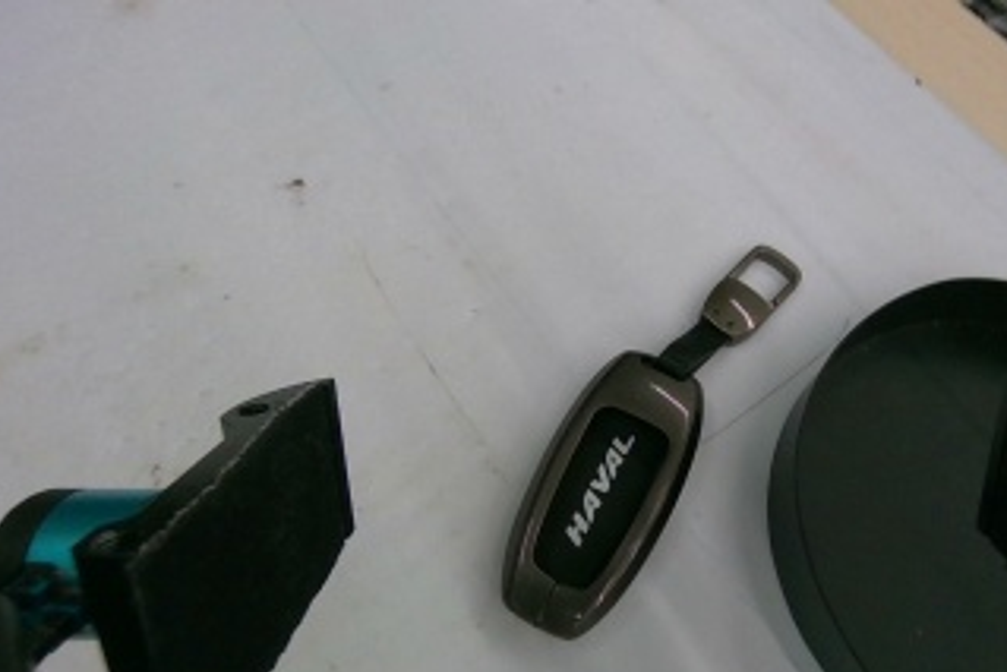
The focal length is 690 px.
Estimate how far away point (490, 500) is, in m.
0.212
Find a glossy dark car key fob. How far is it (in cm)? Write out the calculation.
Location: (610, 474)
Edges: (582, 398), (690, 457)
Apparent size = √((690 − 582)² + (457 − 398)²) = 123 px
Actual size ≈ 3.7 cm
Depth = focal length × actual size / apparent size = 690 × 3.7 / 123 = 20.8 cm
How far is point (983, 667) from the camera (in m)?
0.199
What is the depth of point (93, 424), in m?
0.215
